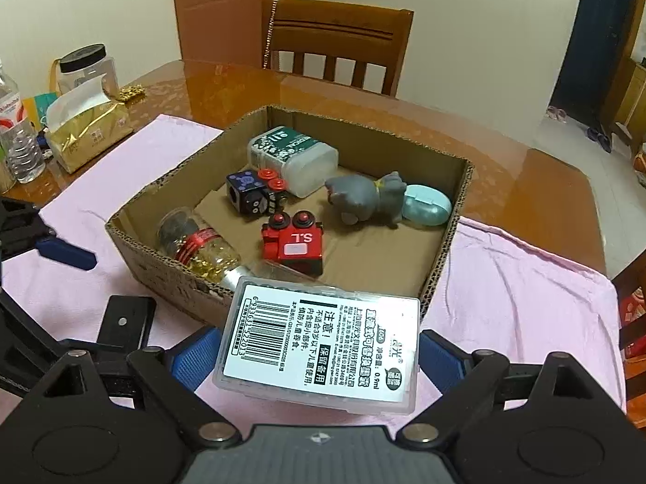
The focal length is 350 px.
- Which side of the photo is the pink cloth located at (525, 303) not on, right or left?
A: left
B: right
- A
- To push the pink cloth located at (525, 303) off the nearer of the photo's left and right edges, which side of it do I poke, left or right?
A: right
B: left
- B
